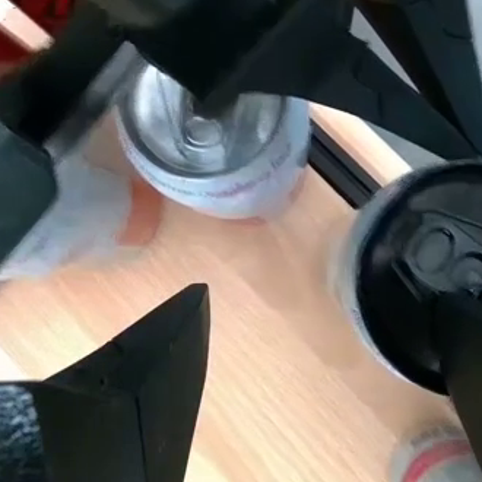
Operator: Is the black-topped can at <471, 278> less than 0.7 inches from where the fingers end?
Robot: No.
